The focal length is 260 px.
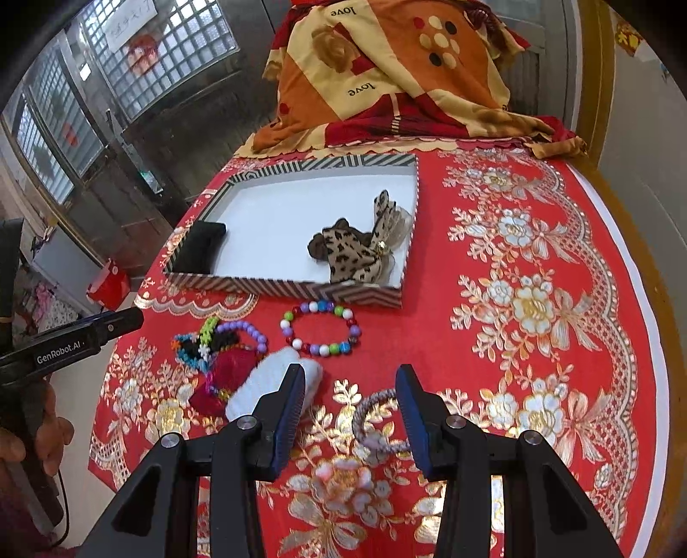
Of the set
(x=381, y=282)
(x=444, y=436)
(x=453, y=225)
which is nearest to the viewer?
(x=444, y=436)

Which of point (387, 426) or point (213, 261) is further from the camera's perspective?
point (213, 261)

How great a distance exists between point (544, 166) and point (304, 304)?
456mm

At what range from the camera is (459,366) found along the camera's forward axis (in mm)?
202

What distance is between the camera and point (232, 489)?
4.9 centimetres

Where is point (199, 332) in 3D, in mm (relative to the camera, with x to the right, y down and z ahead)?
(-176, 34, 280)

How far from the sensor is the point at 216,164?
85.6cm

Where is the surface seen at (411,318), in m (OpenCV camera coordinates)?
(0.059, 0.013, 0.236)

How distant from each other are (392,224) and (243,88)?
751 mm

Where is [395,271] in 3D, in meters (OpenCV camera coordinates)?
(0.048, -0.032, 0.255)

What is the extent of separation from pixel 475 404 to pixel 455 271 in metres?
0.133

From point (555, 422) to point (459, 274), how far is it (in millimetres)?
171

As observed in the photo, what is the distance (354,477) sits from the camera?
17.4 centimetres

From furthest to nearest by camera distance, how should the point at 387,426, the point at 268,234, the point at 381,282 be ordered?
the point at 268,234
the point at 381,282
the point at 387,426

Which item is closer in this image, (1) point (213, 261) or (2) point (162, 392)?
(2) point (162, 392)

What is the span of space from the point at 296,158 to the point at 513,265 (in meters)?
0.428

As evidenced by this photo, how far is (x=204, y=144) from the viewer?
2.514 feet

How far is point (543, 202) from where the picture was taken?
10.79 inches

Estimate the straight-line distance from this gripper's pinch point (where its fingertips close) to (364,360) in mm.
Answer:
97

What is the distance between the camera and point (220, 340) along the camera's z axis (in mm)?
249

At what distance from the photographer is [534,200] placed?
0.278m

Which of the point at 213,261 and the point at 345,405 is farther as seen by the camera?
the point at 213,261

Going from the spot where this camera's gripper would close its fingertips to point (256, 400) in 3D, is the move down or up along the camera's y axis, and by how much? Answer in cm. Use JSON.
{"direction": "down", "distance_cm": 3.4}

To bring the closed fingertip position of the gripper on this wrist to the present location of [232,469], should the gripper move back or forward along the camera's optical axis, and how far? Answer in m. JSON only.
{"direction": "back", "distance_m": 0.074}

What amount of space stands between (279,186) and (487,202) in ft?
1.063

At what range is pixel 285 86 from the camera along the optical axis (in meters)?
0.438

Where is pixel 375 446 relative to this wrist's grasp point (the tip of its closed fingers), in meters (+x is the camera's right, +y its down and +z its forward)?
(0.021, 0.074, 0.055)
